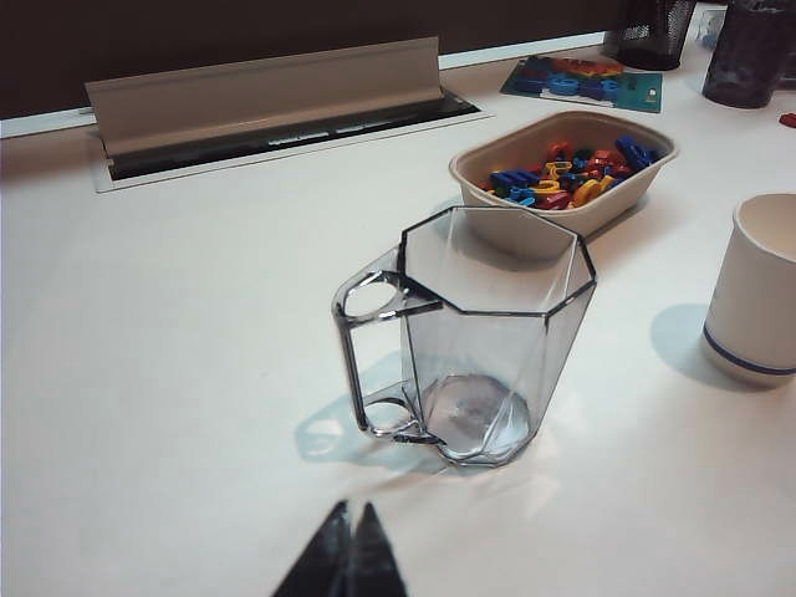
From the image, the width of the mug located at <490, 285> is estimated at 0.096 metres.
